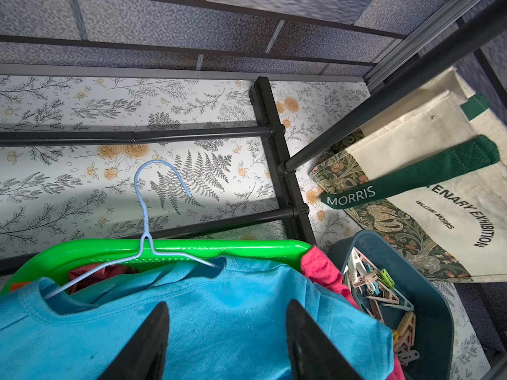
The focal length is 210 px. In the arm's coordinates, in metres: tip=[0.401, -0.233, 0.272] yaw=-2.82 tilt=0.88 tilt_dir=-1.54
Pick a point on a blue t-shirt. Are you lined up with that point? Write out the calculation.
Blue t-shirt: at (26, 337)
Where the gripper would land if lowered straight down: (178, 289)
Offset right in the image ≈ -0.120 m
Offset up in the image ≈ -0.028 m
Image right, in the arm's axes = (cos(yaw), sin(yaw)) = (cos(-2.82), sin(-2.82)) = (-0.949, -0.316)
Image up, in the arm's axes = (-sin(yaw), cos(yaw)) = (0.316, -0.949)
Move = offset right × image right + offset up × image up = -0.120 × (-0.949, -0.316) + (-0.028) × (0.316, -0.949) = (0.105, 0.064) m
Target = tip + move = (0.401, -0.233) + (0.105, 0.064) = (0.506, -0.169) m
Length of the move = √(0.105² + 0.064²) = 0.123 m
Lined up (within 0.02 m)? 0.123 ≥ 0.02, so no
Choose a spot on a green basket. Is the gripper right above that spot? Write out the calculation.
Green basket: at (70, 255)
Where the gripper would land if lowered straight down: (178, 289)
Offset right in the image ≈ -0.109 m
Offset up in the image ≈ 0.031 m
Image right, in the arm's axes = (cos(yaw), sin(yaw)) = (cos(-2.82), sin(-2.82)) = (-0.949, -0.316)
Image up, in the arm's axes = (-sin(yaw), cos(yaw)) = (0.316, -0.949)
Move = offset right × image right + offset up × image up = -0.109 × (-0.949, -0.316) + 0.031 × (0.316, -0.949) = (0.113, 0.005) m
Target = tip + move = (0.401, -0.233) + (0.113, 0.005) = (0.514, -0.228) m
Length of the move = √(0.113² + 0.005²) = 0.113 m
Lined up (within 0.02 m)? 0.113 ≥ 0.02, so no
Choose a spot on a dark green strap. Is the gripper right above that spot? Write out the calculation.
Dark green strap: at (472, 155)
Where the gripper would land if lowered straight down: (178, 289)
Offset right in the image ≈ 0.342 m
Offset up in the image ≈ 0.146 m
Image right, in the arm's axes = (cos(yaw), sin(yaw)) = (cos(-2.82), sin(-2.82)) = (-0.949, -0.316)
Image up, in the arm's axes = (-sin(yaw), cos(yaw)) = (0.316, -0.949)
Move = offset right × image right + offset up × image up = 0.342 × (-0.949, -0.316) + 0.146 × (0.316, -0.949) = (-0.278, -0.247) m
Target = tip + move = (0.401, -0.233) + (-0.278, -0.247) = (0.123, -0.480) m
Length of the move = √((-0.278)² + (-0.247)²) = 0.372 m
Lined up (within 0.02 m)? 0.372 ≥ 0.02, so no
